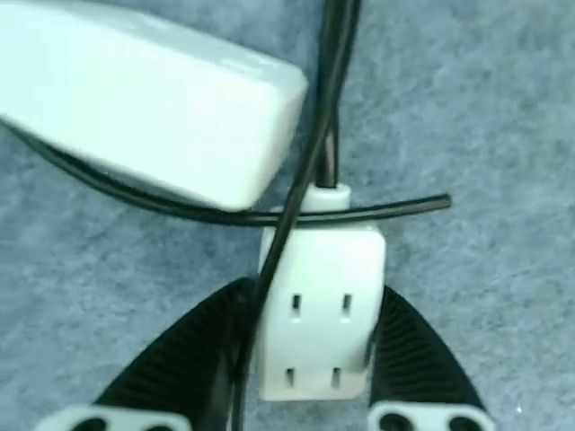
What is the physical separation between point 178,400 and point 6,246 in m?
0.069

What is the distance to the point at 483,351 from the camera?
13.2cm

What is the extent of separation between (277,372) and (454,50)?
0.093 metres

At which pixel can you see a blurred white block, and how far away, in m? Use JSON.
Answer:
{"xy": [154, 108], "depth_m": 0.069}

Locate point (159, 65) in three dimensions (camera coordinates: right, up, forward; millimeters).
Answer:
(-23, 25, 66)

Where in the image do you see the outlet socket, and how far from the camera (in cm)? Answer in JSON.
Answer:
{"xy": [319, 306], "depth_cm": 10.2}

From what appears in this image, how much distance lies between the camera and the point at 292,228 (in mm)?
98

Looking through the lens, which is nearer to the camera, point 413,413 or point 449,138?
point 413,413

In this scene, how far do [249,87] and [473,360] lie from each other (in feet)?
0.381

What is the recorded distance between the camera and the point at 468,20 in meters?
0.091

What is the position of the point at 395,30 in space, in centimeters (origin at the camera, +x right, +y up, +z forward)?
(2.2, 4.2, 9.2)

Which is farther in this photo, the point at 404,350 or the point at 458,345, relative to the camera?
the point at 458,345

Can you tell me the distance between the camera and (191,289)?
0.117 metres

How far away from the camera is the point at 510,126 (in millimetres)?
98

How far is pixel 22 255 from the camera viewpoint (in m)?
0.111

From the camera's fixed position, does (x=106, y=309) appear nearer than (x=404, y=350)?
No

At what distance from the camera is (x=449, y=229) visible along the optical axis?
0.110 meters

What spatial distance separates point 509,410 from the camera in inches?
5.78

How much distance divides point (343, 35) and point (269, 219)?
0.147ft
